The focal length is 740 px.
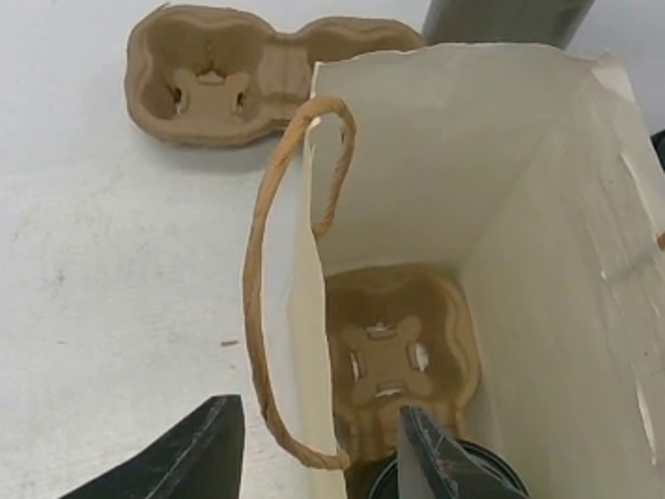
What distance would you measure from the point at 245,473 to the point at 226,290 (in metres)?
0.127

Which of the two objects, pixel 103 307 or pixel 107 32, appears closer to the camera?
pixel 103 307

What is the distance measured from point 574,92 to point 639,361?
110 millimetres

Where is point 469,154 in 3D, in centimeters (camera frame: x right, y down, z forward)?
(6.2, -4.3, 34.0)

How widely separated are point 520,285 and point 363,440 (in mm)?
151

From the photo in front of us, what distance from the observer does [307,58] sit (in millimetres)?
545

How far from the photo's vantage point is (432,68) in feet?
0.921

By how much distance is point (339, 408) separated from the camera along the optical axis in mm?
475

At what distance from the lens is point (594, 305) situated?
0.314 m

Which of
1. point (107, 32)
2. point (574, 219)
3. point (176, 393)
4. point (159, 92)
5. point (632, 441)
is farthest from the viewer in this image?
point (107, 32)

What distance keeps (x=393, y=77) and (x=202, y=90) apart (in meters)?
0.310

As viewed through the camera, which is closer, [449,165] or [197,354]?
[449,165]

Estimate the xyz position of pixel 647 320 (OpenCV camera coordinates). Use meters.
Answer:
(0.119, 0.027, 0.273)

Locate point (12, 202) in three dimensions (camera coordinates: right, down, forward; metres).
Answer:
(-0.225, -0.032, 0.524)

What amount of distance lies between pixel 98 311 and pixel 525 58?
0.336 m

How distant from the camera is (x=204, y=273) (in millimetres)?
516

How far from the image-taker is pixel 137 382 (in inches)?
18.95

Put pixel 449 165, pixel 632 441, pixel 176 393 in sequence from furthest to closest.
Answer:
pixel 176 393, pixel 449 165, pixel 632 441

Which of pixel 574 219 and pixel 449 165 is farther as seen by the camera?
pixel 449 165

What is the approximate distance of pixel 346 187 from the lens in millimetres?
353

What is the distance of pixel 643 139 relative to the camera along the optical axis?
270 mm

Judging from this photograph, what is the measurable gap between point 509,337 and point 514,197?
0.087 meters

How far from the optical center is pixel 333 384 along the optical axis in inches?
19.05
